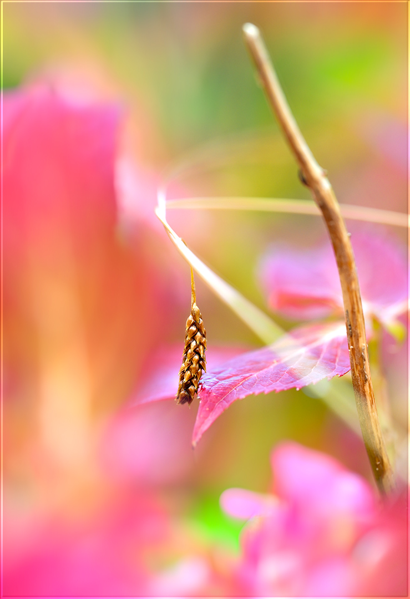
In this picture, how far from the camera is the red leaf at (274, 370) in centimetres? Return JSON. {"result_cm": 12.9}
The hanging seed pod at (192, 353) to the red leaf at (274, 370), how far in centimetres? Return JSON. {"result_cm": 1.8}
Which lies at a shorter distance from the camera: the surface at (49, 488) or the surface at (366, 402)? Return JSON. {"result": "surface at (366, 402)"}
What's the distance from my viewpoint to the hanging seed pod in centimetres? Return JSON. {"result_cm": 12.1}
